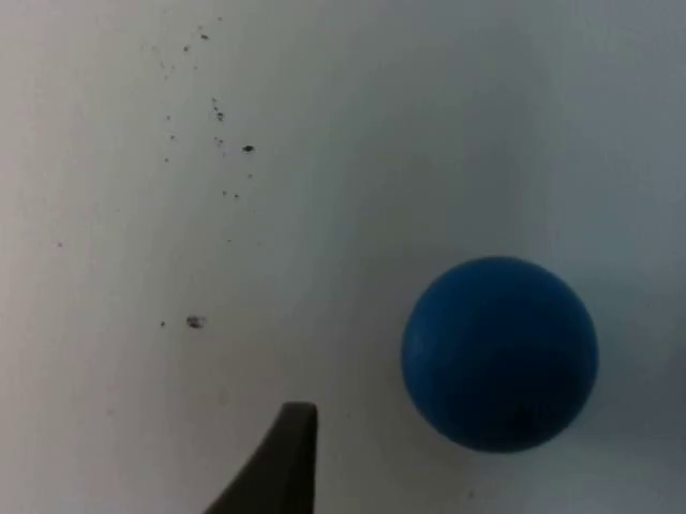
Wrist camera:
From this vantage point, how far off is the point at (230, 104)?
About 0.180 m.
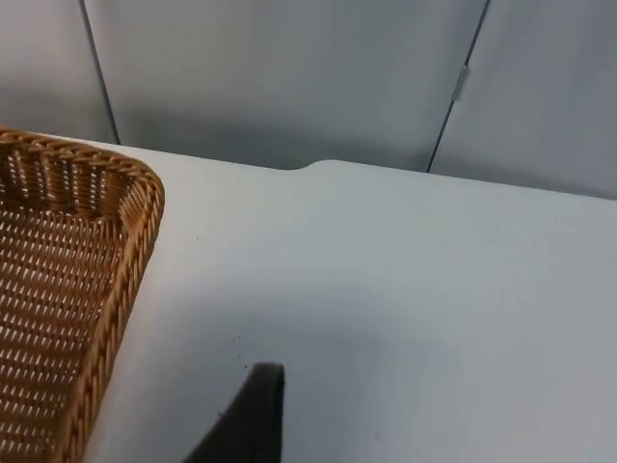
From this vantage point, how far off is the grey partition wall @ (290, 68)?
About 0.646 m.
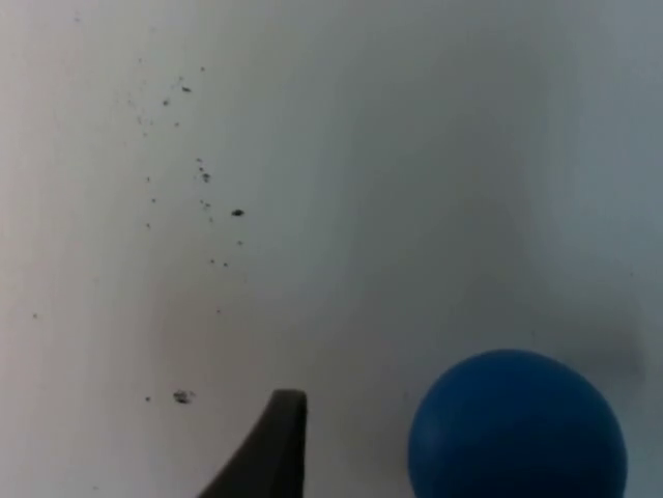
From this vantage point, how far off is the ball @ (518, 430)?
About 0.122 m.
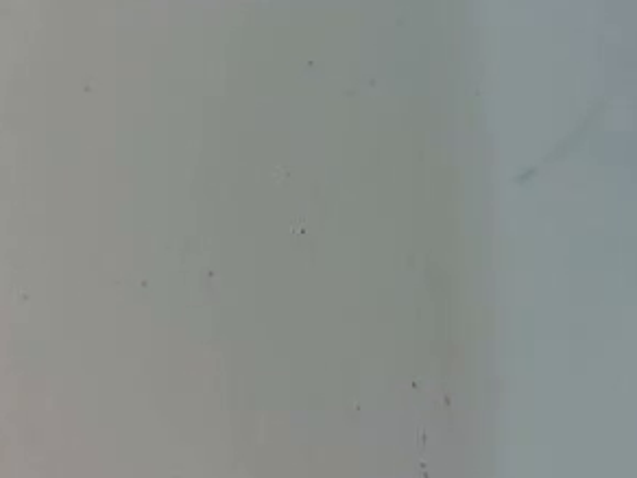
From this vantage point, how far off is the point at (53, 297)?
About 0.294 m.
